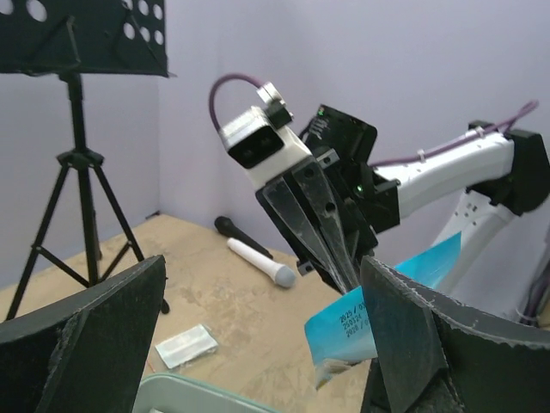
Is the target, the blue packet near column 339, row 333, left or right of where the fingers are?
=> right
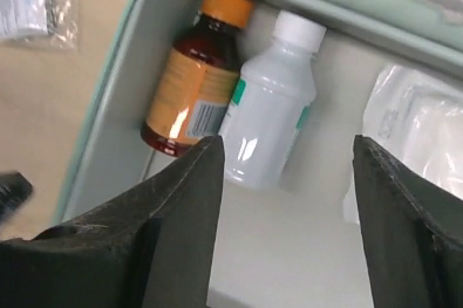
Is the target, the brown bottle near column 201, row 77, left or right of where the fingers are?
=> left
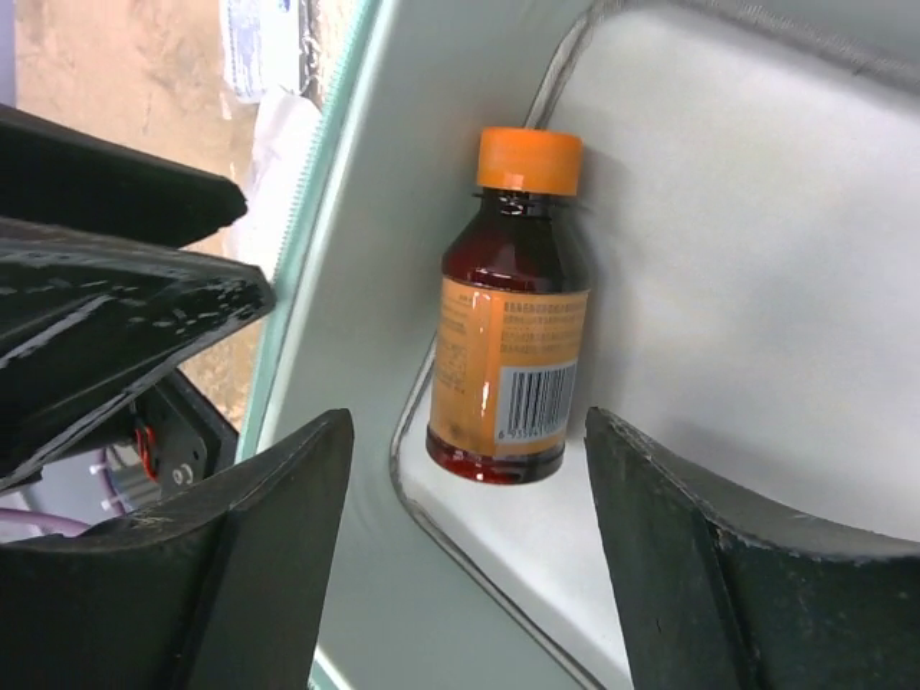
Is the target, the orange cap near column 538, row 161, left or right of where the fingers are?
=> right
